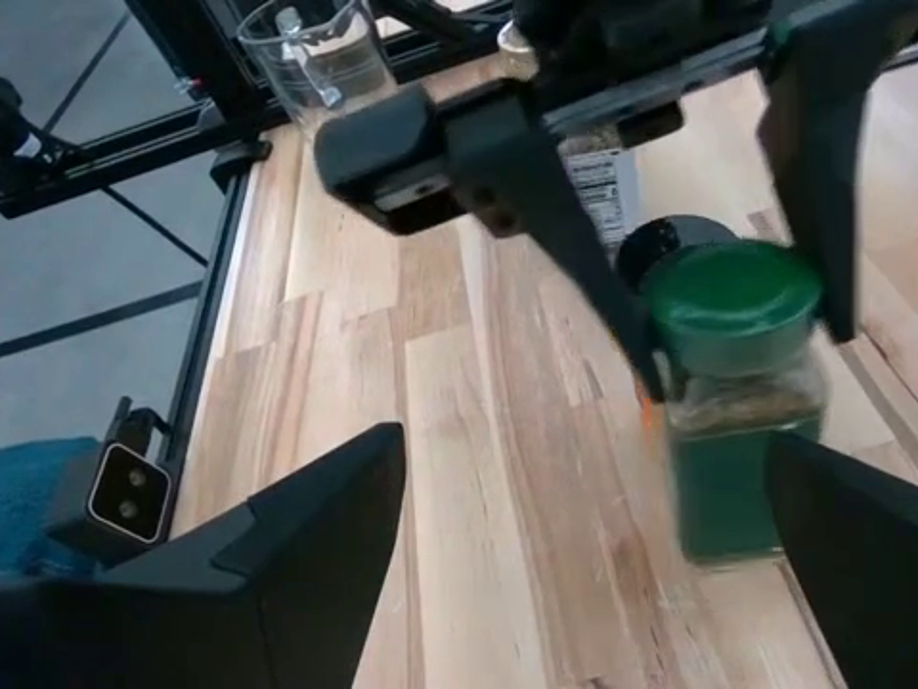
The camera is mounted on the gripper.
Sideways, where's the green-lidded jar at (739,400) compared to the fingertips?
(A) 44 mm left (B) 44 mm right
B

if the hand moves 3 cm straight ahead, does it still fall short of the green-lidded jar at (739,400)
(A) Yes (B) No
A

